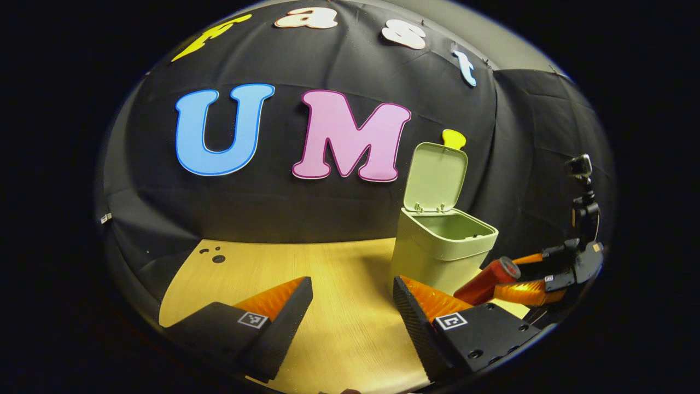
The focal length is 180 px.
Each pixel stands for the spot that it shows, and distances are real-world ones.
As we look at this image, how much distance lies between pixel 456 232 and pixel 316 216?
458 mm

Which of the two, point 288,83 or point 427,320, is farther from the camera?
point 288,83

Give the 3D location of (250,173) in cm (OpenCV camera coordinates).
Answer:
(-28.6, -9.3, 43.5)

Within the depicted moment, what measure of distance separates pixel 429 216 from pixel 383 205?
20.3cm

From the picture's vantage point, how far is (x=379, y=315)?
0.357 meters

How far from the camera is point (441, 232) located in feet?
1.640

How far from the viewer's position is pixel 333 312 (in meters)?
0.361

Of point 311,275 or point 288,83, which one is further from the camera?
point 311,275

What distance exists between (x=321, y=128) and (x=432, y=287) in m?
0.516

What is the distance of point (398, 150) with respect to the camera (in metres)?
0.534

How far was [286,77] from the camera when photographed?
334 mm

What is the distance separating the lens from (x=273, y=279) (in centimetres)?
44.8

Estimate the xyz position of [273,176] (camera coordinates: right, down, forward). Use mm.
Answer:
(-222, -83, 464)

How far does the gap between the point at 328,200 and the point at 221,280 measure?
1.547ft

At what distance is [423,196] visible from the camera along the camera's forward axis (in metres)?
0.437

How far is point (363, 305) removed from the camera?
0.393 metres

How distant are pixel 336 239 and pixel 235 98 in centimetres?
64.6

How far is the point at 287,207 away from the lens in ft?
1.757

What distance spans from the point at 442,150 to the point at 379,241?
520 mm

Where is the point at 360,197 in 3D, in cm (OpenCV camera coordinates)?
(3.4, -1.8, 58.6)

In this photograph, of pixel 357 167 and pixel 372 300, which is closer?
pixel 372 300
